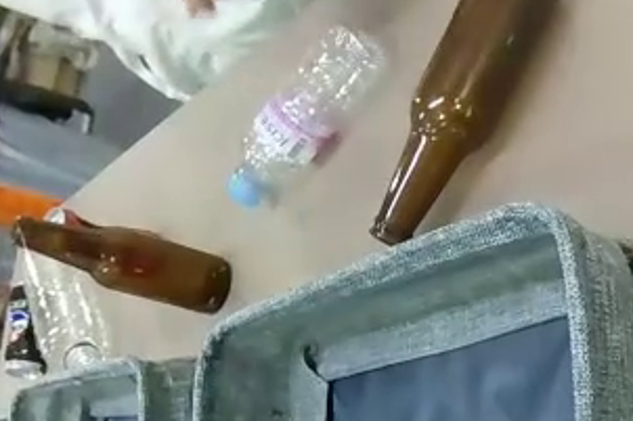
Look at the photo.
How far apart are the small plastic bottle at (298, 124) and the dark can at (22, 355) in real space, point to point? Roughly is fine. 622 millimeters
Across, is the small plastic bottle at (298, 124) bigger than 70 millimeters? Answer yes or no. No
